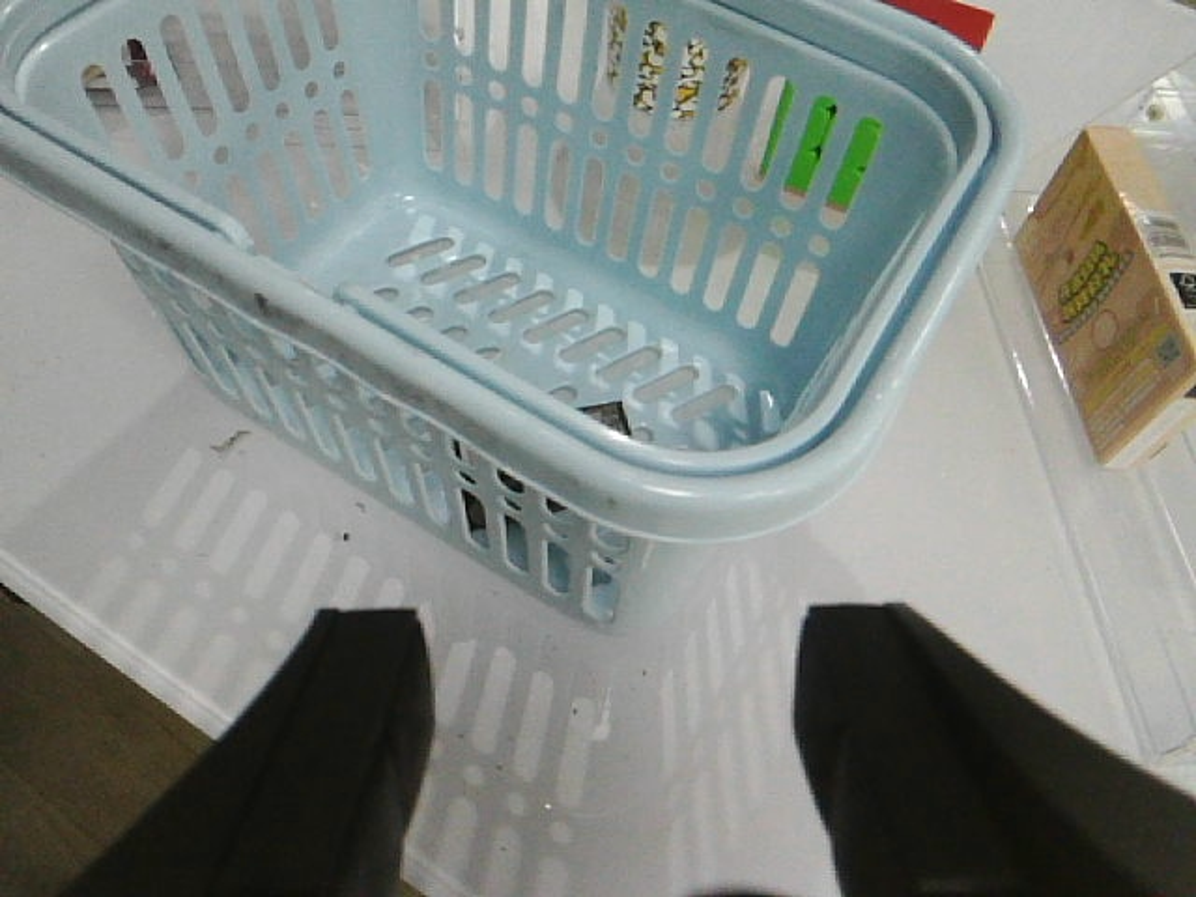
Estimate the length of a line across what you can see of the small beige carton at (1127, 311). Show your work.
True span: about 15.8 cm
Opposite edges: (1069, 153), (1173, 435)
Span in the image = sqrt((1173 - 1069)^2 + (435 - 153)^2) = 301 px
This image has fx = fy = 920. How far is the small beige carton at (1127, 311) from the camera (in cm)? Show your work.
Depth = focal length * true span / span in the image = 920 * 15.8 / 301 = 48.3 cm
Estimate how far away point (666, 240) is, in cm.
44.6
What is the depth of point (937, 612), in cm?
41.3
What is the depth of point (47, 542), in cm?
39.7
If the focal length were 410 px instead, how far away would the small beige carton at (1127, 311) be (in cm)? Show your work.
Depth = focal length * true span / span in the image = 410 * 15.8 / 301 = 21.5 cm
